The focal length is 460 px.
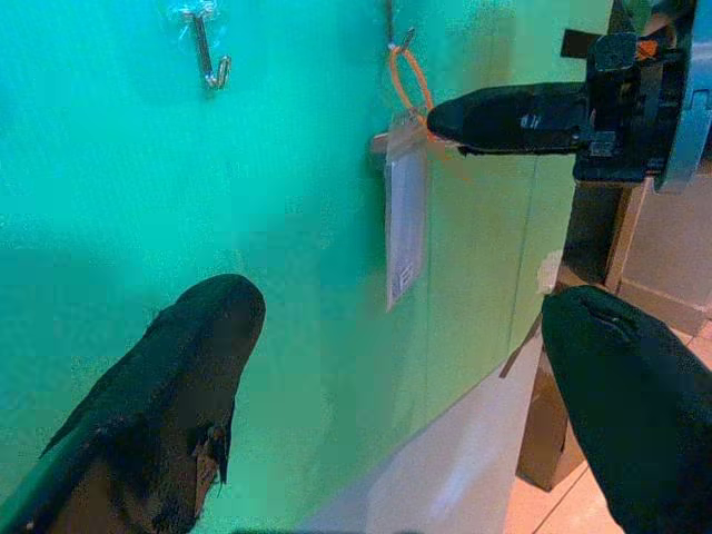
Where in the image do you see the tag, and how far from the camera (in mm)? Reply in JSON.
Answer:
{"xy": [406, 221], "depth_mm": 252}

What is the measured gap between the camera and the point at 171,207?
0.567ft

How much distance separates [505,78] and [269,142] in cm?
17.5

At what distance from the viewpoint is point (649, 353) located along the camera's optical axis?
0.069 m

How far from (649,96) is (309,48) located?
0.442ft

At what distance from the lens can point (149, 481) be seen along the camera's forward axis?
5.9cm

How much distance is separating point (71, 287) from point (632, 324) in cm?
16.8

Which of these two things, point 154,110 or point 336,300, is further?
point 336,300

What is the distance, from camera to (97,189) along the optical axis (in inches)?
6.03

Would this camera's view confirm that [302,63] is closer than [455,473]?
Yes

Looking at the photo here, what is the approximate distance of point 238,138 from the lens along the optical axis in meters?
0.182

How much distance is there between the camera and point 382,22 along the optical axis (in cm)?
21.0

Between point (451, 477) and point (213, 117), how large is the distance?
42.9cm

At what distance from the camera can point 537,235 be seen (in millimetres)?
404

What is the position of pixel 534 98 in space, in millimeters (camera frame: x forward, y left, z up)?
(189, -73, 70)

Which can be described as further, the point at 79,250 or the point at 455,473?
the point at 455,473

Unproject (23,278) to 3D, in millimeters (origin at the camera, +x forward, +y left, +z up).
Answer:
(148, 110, -4)

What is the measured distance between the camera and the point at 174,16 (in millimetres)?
151
